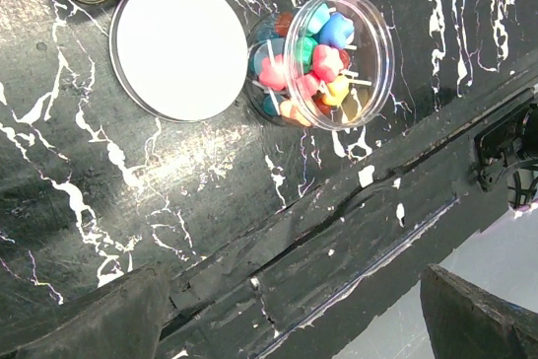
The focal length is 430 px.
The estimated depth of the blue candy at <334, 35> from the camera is 273 millimetres.
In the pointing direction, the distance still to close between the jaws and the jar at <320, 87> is 172 millimetres.
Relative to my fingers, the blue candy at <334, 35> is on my right.
